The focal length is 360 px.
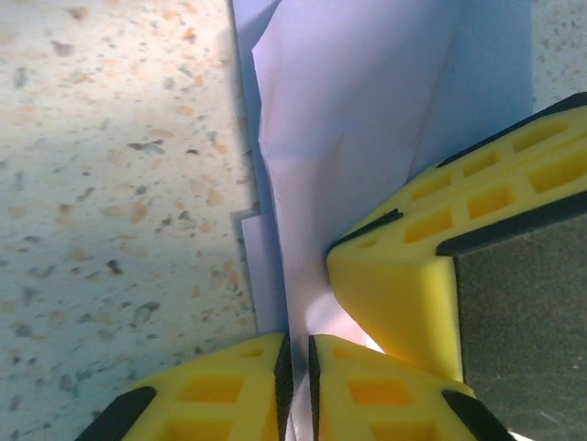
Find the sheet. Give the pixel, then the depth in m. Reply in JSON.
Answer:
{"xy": [367, 110], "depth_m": 0.093}

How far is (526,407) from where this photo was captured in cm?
6.1

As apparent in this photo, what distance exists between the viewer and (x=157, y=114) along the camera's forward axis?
74mm

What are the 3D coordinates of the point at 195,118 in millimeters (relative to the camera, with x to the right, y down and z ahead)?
(-21, -22, 77)

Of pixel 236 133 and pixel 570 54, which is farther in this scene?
pixel 570 54

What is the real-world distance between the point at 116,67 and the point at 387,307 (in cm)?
7.2

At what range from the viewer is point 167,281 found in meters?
0.079

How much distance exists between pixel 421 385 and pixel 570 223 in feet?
0.119

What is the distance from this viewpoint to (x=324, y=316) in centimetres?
9.5

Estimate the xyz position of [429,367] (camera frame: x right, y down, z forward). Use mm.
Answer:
(26, 28, 67)

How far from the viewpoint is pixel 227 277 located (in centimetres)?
8.5

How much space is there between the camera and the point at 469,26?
0.103m

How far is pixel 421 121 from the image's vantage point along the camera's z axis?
100 millimetres

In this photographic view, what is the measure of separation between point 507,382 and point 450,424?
1.6 cm

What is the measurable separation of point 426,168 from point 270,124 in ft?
0.157

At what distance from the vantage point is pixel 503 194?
0.214 feet

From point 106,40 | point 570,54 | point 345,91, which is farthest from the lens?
point 570,54

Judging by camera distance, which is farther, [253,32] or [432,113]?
[432,113]
